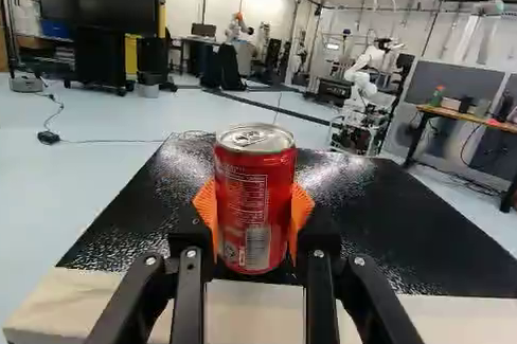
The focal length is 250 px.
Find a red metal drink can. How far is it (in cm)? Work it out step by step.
Pixel: (255, 203)
Edges: (254, 124), (254, 273)
Size in the image = 273 - 124 = 149 px
Actual size ≈ 11.0 cm
Depth = focal length * actual size / size in the image = 250 * 11.0 / 149 = 18.5 cm
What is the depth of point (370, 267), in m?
0.118
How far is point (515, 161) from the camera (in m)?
2.521
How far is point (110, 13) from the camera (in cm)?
331.7
